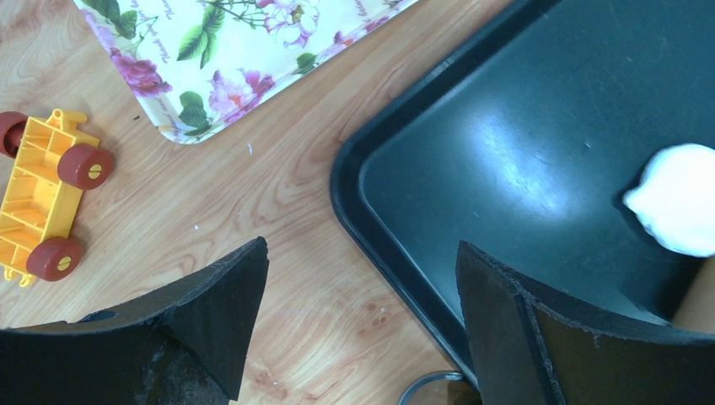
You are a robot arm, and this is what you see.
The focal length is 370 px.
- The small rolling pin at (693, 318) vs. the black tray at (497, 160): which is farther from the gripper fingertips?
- The small rolling pin.
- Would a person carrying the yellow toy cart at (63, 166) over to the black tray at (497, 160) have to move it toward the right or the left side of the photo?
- Right.
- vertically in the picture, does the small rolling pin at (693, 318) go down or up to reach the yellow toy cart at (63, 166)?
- Up.
